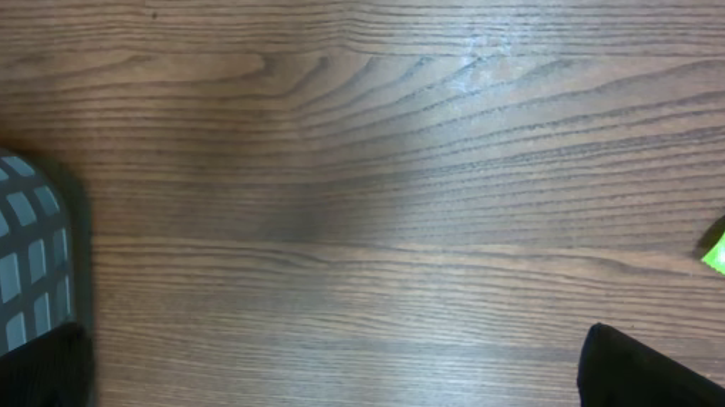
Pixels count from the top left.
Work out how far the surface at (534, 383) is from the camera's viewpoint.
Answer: 33.5cm.
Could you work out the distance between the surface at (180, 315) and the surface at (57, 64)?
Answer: 18.9cm.
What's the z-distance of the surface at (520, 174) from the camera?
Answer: 30.0cm.
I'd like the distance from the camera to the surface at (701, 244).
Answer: 30.9cm.
